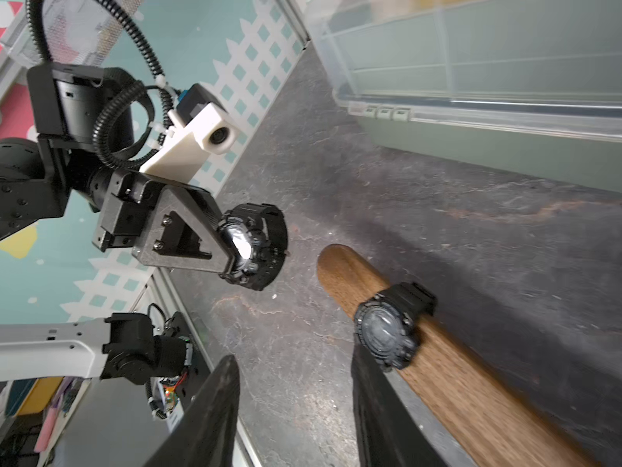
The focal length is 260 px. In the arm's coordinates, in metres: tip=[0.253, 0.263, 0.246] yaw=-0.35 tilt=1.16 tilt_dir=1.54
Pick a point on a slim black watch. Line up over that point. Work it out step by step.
Slim black watch: at (385, 316)
Where the gripper would land: (414, 396)
Offset right in the image ≈ -0.003 m
Offset up in the image ≈ 0.052 m
Image right, in the arm's axes = (cos(yaw), sin(yaw)) = (cos(-0.35), sin(-0.35)) = (0.939, -0.343)
Image up, in the arm's axes = (-sin(yaw), cos(yaw)) = (0.343, 0.939)
Move = offset right × image right + offset up × image up = -0.003 × (0.939, -0.343) + 0.052 × (0.343, 0.939) = (0.015, 0.050) m
New position = tip + move = (0.253, 0.263) + (0.015, 0.050) = (0.268, 0.313) m
Length of the move = √(0.015² + 0.050²) = 0.052 m
Lined up before moving (within 0.02 m)? 0.052 ≥ 0.02, so no
